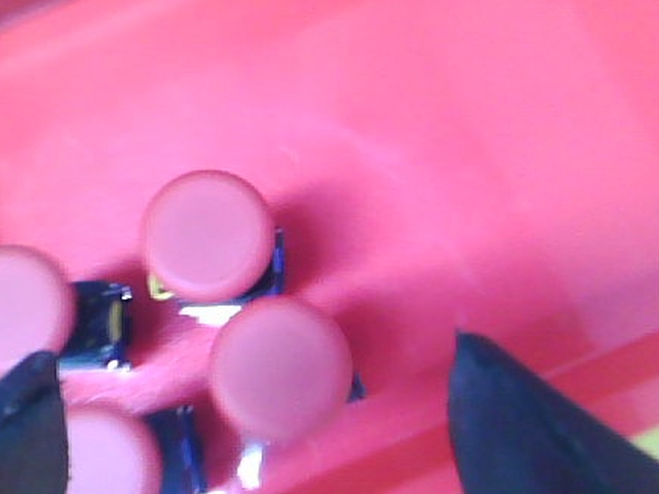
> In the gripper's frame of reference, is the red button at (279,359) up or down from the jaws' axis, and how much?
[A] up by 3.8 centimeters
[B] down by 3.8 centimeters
[B]
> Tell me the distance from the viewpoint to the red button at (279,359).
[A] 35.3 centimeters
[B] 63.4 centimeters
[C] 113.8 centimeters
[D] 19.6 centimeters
[D]
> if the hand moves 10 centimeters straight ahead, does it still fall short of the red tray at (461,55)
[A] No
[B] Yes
[B]
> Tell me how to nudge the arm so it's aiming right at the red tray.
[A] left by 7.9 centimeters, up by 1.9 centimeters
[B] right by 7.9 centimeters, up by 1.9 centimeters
[B]
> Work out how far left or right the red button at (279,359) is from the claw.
right by 0.4 centimeters
